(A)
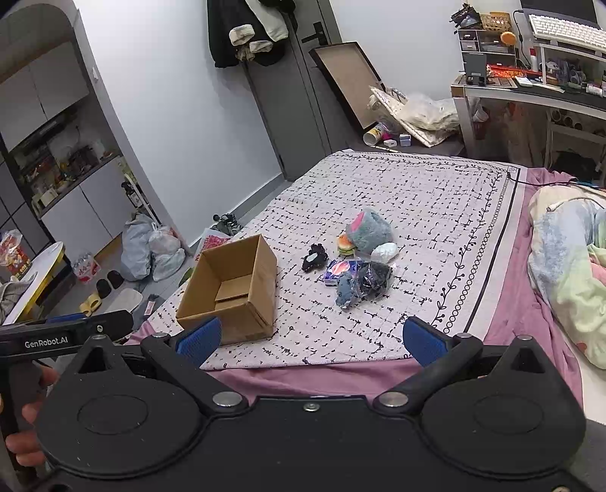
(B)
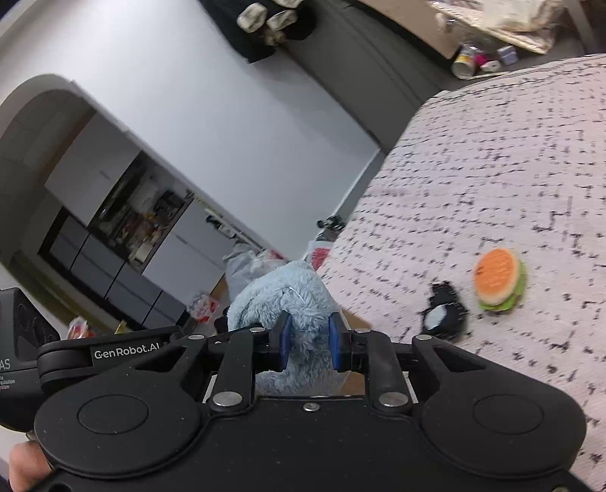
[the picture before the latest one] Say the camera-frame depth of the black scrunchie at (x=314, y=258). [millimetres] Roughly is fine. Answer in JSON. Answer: {"value_mm": 581}
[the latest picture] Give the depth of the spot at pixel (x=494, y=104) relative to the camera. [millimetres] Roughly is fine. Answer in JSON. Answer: {"value_mm": 381}
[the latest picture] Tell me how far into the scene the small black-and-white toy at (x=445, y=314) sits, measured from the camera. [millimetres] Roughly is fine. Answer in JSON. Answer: {"value_mm": 249}
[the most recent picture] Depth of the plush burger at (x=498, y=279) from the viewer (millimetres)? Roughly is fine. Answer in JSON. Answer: {"value_mm": 205}
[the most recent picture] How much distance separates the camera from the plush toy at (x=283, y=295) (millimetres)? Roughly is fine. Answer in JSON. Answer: {"value_mm": 144}
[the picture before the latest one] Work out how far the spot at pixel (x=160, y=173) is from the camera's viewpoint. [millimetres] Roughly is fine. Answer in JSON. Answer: {"value_mm": 1375}
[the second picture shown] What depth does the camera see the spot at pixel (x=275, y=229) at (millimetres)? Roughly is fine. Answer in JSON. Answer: {"value_mm": 1441}
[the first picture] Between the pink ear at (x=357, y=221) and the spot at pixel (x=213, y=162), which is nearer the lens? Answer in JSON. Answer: {"value": "pink ear at (x=357, y=221)"}
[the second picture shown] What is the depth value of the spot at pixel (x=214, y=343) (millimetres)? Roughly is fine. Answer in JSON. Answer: {"value_mm": 93}
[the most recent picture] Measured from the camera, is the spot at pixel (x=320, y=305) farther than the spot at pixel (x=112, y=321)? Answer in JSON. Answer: {"value": false}
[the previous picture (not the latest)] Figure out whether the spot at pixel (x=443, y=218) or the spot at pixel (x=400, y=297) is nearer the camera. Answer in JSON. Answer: {"value": "spot at pixel (x=400, y=297)"}
